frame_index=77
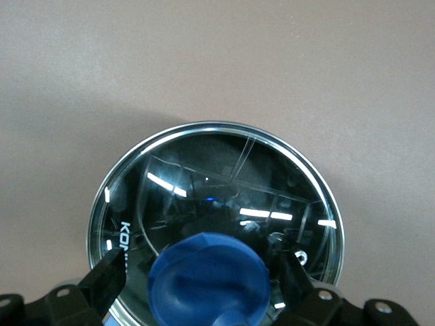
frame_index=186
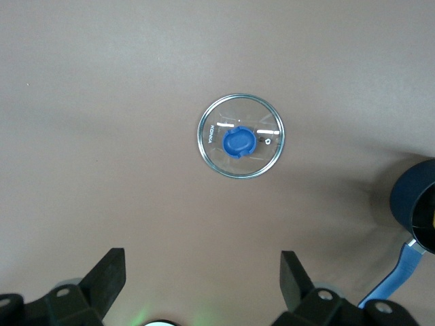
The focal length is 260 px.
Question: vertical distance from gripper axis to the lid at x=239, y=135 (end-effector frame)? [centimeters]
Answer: On the wrist cam picture, the lid at x=239, y=135 is away from where the fingers aim, vertically, by 8.8cm up.

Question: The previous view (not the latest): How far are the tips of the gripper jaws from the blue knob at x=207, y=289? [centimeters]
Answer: The gap from the gripper tips to the blue knob at x=207, y=289 is around 3.1cm.

